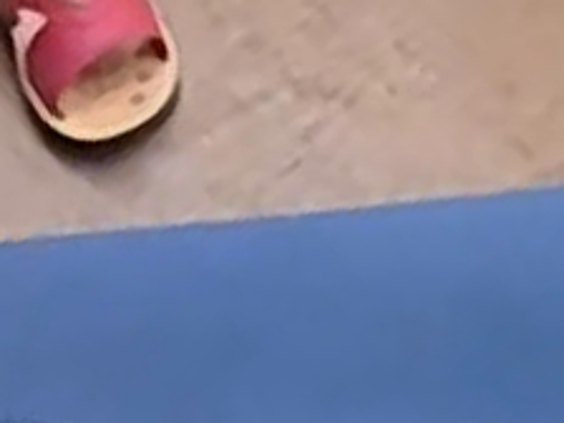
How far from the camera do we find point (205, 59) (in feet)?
3.54

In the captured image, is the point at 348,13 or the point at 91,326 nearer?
the point at 91,326

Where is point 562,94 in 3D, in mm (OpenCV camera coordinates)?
(162, -68, 1069)

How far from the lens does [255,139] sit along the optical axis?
1.04 metres

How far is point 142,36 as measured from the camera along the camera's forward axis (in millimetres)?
1052

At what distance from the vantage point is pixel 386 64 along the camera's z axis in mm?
1079

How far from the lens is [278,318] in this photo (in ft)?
2.89

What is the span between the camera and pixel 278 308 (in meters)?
0.88

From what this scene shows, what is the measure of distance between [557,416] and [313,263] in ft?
0.45

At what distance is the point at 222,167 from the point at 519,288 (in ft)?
0.72

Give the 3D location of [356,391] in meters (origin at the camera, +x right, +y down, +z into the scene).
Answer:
(0.035, 0.084, 0.867)

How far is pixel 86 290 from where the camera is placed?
2.970 feet

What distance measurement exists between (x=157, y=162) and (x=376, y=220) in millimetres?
169

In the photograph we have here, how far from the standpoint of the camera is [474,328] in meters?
0.87

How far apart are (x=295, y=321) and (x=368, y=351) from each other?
0.04 metres

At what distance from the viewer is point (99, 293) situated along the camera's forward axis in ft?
2.96

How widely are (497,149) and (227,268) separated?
8.32 inches

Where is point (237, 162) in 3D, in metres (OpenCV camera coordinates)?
(-0.024, -0.027, 1.030)

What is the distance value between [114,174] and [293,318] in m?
0.19

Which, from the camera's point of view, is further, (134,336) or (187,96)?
(187,96)
